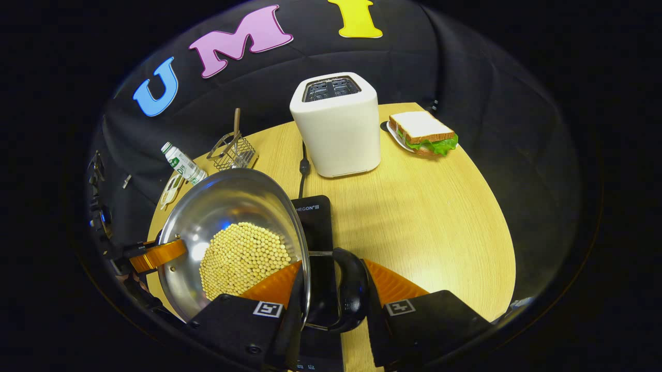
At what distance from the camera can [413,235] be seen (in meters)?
0.22

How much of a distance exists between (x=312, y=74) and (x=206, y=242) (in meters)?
0.65

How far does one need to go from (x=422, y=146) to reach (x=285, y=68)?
54.2cm

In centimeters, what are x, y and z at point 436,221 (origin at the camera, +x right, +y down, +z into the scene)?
(16.4, 5.6, 21.8)

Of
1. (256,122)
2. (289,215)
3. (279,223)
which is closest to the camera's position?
(289,215)

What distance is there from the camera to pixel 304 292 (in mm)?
90

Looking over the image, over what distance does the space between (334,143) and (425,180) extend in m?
0.18

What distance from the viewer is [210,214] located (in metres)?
0.21

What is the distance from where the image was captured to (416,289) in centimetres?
7.5

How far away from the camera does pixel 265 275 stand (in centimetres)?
16.1

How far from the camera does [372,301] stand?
7.0cm

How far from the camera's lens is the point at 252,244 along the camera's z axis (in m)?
0.19

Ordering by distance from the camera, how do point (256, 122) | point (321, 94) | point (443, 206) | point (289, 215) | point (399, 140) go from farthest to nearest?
point (256, 122) → point (399, 140) → point (321, 94) → point (443, 206) → point (289, 215)

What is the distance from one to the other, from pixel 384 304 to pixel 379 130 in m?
0.25

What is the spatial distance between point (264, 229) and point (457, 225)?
290 mm

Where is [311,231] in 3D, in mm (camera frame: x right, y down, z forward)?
(-27, 62, 211)

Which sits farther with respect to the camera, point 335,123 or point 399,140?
point 399,140

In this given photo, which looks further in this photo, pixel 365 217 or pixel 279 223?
pixel 365 217

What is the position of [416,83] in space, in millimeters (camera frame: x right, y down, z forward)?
(368, -528, 513)

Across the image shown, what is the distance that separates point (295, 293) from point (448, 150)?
334mm

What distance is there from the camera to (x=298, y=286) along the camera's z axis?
0.09m

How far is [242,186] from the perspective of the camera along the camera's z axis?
193 mm

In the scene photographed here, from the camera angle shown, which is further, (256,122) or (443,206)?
(256,122)
